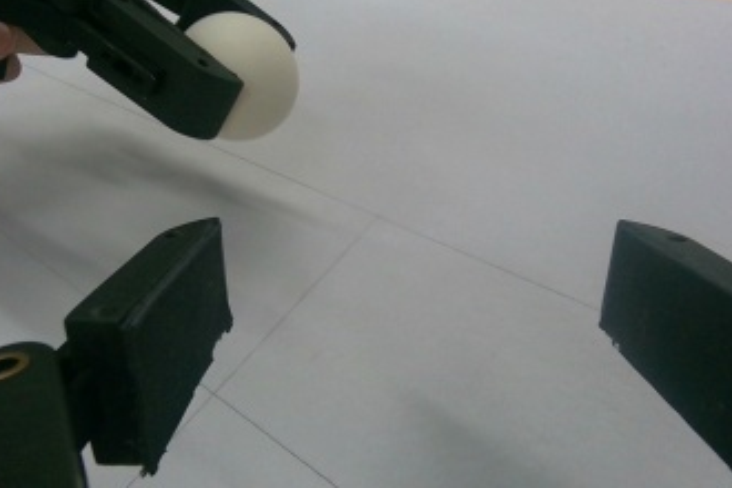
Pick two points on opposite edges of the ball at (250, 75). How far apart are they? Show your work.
Real size ~ 3.8 cm
Edges: (230, 13), (268, 131)
Size in the image = sqrt((268 - 230)**2 + (131 - 13)**2) = 124 px
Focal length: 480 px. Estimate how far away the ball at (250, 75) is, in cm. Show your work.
Distance from the camera = focal length * real size / size in the image = 480 * 3.8 / 124 = 14.7 cm
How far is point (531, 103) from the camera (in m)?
0.256
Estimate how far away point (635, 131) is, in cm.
23.3
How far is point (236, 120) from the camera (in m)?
0.152
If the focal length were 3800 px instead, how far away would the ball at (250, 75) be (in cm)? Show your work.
Distance from the camera = focal length * real size / size in the image = 3800 * 3.8 / 124 = 116.5 cm
